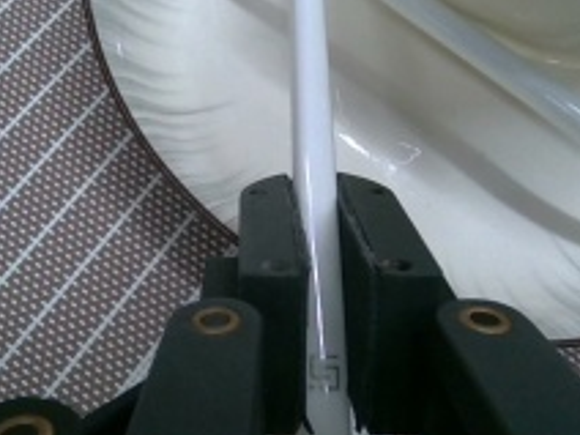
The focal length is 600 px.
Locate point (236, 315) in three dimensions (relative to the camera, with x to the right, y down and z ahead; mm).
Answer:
(-6, 12, 71)

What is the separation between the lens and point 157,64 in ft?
0.45

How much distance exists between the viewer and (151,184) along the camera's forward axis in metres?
0.15

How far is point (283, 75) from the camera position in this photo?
0.495 ft

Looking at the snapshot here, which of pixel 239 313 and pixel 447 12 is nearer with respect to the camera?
pixel 239 313

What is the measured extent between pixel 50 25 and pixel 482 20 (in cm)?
10.9

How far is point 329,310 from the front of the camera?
0.09m

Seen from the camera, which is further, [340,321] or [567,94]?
[567,94]

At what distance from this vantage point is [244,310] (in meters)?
0.07

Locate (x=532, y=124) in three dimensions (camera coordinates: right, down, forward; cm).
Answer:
(6.2, -2.4, 15.5)

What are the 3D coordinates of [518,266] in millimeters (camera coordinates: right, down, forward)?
(52, 11, 140)

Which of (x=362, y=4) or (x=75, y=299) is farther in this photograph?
(x=362, y=4)

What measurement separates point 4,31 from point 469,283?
13.3 centimetres

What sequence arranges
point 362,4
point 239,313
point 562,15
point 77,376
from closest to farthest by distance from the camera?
point 239,313, point 562,15, point 77,376, point 362,4

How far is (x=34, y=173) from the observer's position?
143 millimetres

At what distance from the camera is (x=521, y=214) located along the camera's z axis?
14.8 centimetres

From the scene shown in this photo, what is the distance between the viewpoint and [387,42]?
15.7 cm

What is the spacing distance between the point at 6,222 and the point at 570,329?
126mm

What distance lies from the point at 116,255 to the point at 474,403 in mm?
100

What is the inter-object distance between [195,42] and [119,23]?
0.02m

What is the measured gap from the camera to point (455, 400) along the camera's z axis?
0.218ft

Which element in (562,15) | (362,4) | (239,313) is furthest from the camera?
(362,4)

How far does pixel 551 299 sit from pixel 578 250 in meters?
0.02
